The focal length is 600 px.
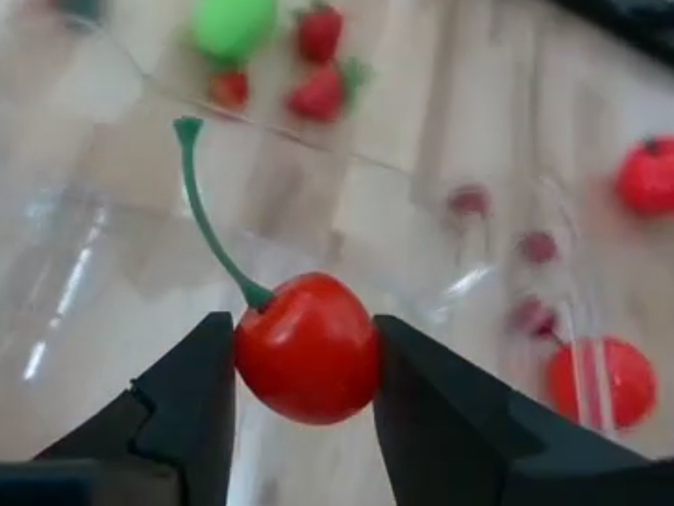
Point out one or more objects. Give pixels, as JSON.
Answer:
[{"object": "green stem", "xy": [256, 293]}]

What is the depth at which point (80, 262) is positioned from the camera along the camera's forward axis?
27.8 centimetres

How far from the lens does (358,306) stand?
10.7 cm

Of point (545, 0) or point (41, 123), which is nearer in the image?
point (41, 123)

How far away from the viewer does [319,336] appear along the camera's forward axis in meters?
0.100

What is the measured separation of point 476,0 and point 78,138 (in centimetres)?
36.1

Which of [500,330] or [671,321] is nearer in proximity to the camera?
[500,330]

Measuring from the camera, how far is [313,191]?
359 mm

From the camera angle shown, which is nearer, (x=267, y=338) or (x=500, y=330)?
(x=267, y=338)

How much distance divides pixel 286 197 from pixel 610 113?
323mm

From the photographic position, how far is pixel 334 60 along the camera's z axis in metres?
0.410

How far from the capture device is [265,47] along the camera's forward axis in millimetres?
387

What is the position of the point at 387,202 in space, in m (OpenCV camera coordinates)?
(0.030, -0.031, 0.382)

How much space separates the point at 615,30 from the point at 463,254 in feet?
1.057

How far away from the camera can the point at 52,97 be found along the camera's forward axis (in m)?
0.303

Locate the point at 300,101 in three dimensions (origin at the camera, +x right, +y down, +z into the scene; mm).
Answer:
(-23, -94, 370)

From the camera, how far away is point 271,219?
13.28 inches

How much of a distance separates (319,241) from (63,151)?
0.488 ft
